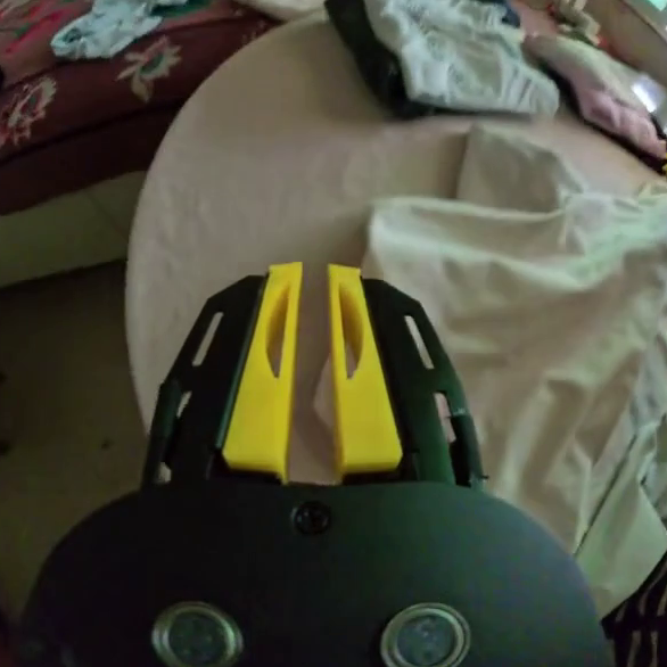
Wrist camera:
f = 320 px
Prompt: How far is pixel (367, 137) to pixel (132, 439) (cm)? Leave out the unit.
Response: 109.4

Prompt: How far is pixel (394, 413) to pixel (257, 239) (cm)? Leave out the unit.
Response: 24.0

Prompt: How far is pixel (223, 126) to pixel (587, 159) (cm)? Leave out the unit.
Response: 56.5

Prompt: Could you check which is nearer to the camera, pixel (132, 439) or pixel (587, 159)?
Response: pixel (587, 159)

